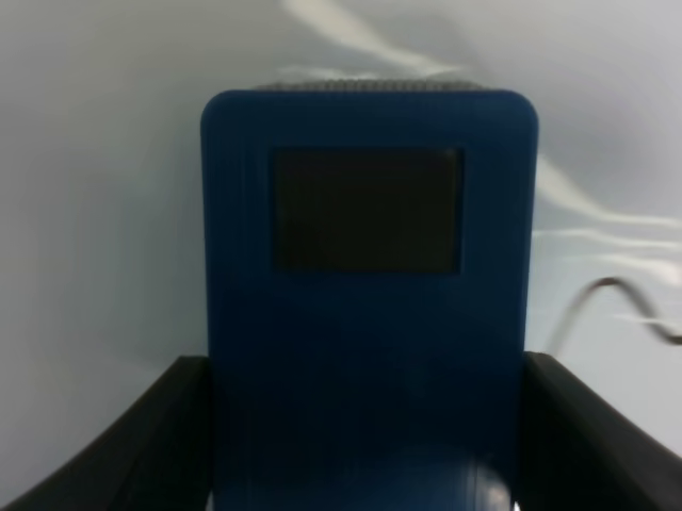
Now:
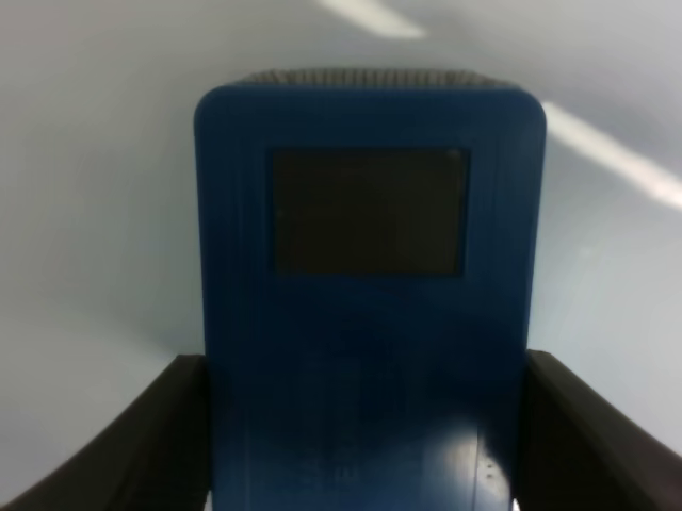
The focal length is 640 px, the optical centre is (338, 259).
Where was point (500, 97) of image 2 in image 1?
moved
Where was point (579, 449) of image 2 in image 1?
on the gripper
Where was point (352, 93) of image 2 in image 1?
moved
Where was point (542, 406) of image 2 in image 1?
on the gripper
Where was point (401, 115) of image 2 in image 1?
moved
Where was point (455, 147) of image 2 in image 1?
moved
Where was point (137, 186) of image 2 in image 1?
out of view
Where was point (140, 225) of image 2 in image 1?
out of view
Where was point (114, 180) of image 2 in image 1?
out of view
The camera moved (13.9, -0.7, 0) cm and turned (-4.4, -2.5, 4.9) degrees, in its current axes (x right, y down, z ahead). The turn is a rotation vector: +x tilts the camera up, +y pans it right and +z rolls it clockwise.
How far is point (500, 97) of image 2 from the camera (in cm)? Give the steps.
Same point in image 1: it moved, so can't triangulate
Depth: about 9.7 cm
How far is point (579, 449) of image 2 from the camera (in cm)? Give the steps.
Same point in image 1: it moves with the camera, so can't triangulate
Depth: about 9.2 cm
